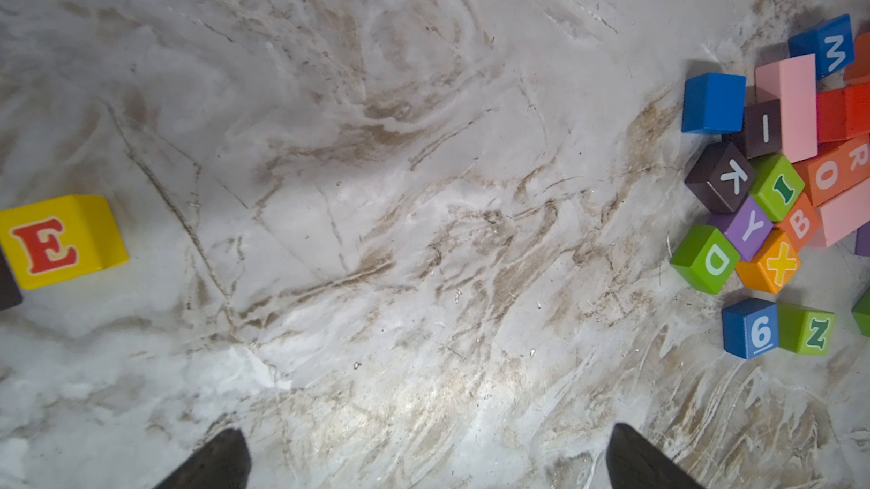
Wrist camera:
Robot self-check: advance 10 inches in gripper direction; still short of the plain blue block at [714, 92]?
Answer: no
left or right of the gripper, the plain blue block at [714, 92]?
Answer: right
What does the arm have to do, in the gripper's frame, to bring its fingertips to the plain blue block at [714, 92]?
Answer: right: 6.5 inches / up: 2.6 inches / forward: 6.3 inches
